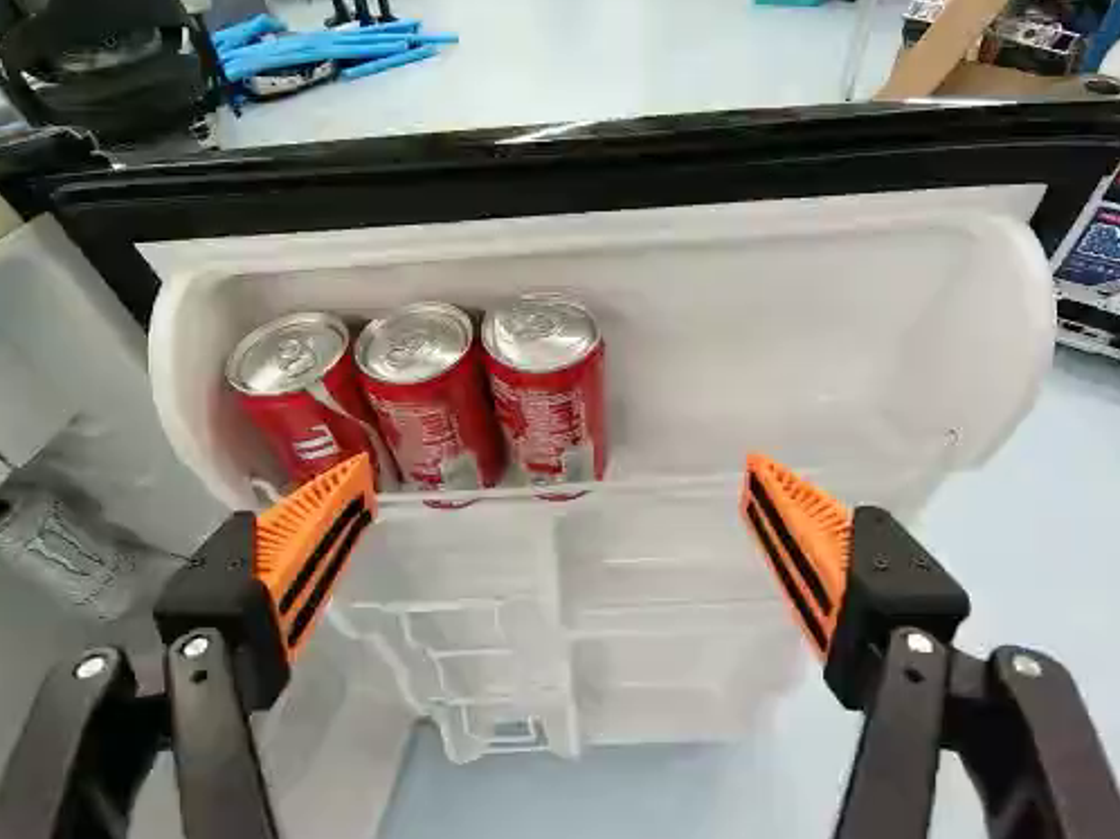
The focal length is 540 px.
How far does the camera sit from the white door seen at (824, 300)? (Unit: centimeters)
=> 26.7 cm
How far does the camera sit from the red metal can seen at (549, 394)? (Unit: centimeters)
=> 23.0 cm
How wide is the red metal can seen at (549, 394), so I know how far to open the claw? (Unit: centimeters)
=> 5.1 cm
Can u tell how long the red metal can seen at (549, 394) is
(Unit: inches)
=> 3.6 in
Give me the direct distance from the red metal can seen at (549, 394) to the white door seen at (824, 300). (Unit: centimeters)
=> 14.8 cm
